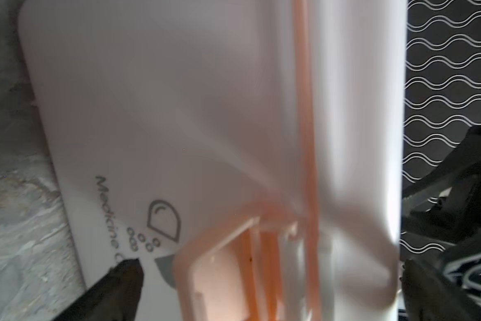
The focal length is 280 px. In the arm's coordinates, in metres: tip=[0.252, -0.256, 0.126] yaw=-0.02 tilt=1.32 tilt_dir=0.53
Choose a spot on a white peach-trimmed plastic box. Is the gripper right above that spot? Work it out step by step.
White peach-trimmed plastic box: at (185, 77)
Spot straight below the gripper: (155, 258)
Offset right in the picture: about -0.018 m (measured parallel to the ground, though from here the point appears right of the landing spot)
Offset up in the picture: about 0.063 m
Picture right, in the arm's axes = (cos(yaw), sin(yaw)) = (cos(-0.02), sin(-0.02)) = (1.000, -0.020)
Picture up, in the arm's axes = (-sin(yaw), cos(yaw)) = (0.020, 1.000)
Move = offset right * picture right + offset up * picture up = -0.018 * (1.000, -0.020) + 0.063 * (0.020, 1.000) = (-0.017, 0.063) m
New position = tip + move = (0.252, -0.256) + (-0.017, 0.063) = (0.235, -0.193) m
Length of the move = sqrt((-0.017)^2 + 0.063^2) = 0.065 m
Lined up (within 0.02 m)? 0.065 >= 0.02, so no
